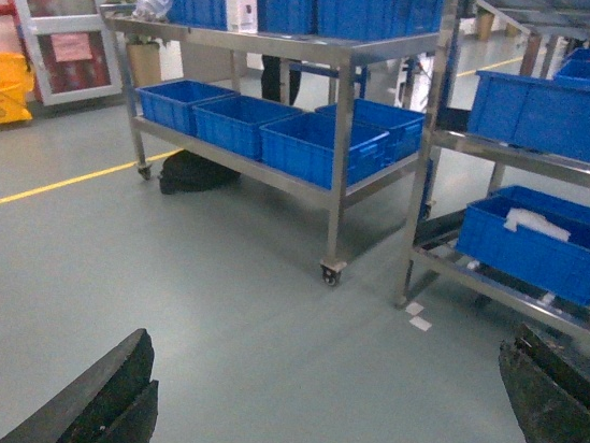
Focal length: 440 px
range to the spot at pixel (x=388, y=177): 1.77 meters
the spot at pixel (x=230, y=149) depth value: 1.96 meters
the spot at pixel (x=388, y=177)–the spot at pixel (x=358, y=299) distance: 0.50 meters
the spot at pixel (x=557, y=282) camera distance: 1.28 meters
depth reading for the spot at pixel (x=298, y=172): 1.71 meters
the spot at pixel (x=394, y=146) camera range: 1.80 meters
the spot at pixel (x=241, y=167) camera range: 1.88 meters
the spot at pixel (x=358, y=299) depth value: 1.67 meters
